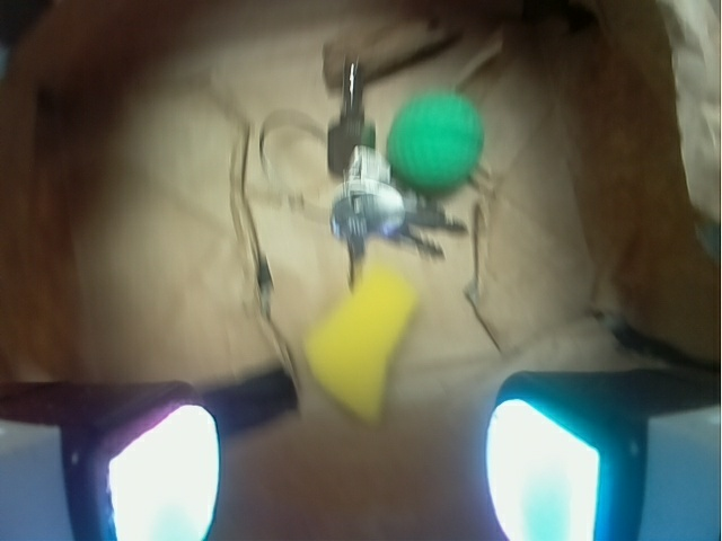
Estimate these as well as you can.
The physical width of the green dimpled foam ball at x=434, y=145 comes out to 1.5 inches.
A straight line from the sponge at x=362, y=338 to the green dimpled foam ball at x=434, y=145 would be 3.4 inches long.
The picture puts the sponge at x=362, y=338 at a depth of 6.4 inches.
